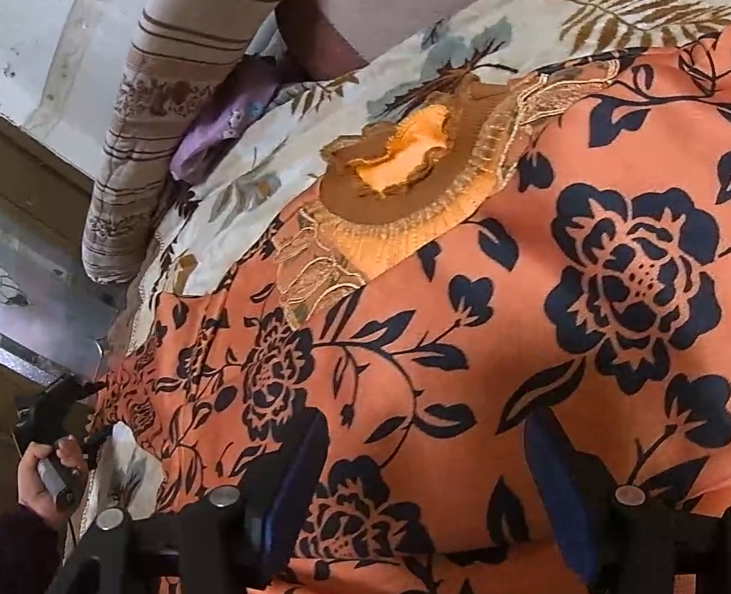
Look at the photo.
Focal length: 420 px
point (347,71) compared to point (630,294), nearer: Point (630,294)
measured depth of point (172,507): 26 cm
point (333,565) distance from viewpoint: 16 cm
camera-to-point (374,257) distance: 24 cm
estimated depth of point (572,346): 13 cm
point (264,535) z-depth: 7 cm
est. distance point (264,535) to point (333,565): 12 cm
